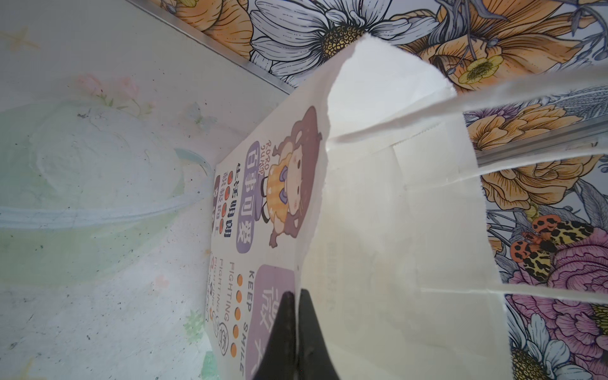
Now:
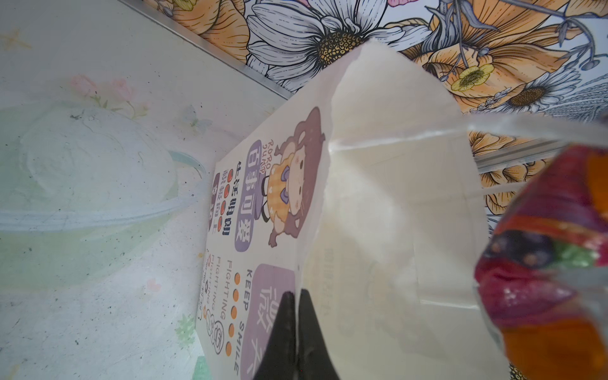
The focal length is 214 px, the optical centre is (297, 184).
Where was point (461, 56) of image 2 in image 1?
[469, 48]
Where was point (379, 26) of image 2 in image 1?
[385, 18]
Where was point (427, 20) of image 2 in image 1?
[435, 11]
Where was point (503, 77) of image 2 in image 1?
[513, 69]
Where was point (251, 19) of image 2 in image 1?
[254, 14]
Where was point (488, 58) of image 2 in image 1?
[497, 49]
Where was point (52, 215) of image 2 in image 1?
[62, 213]
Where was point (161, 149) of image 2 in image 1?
[167, 147]
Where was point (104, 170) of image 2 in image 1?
[112, 168]
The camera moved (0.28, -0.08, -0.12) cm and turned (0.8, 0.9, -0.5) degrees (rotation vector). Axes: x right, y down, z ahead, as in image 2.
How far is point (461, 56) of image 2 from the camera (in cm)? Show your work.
Same point in image 1: (469, 48)
Lens distortion: small, but non-square pixels can throw off triangulation
Depth by eye ≈ 38.8 cm
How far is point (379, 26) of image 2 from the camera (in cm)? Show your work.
Same point in image 1: (385, 18)
Lens distortion: small, but non-square pixels can throw off triangulation
Depth by eye ≈ 35.5 cm
